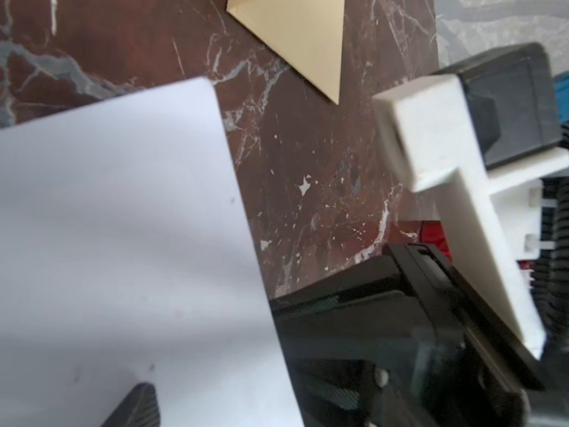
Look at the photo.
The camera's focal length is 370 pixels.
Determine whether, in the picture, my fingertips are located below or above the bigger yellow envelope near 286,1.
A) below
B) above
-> A
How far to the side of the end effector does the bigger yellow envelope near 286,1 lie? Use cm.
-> right 0.9 centimetres
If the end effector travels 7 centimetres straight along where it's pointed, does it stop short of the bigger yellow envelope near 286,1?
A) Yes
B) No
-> A
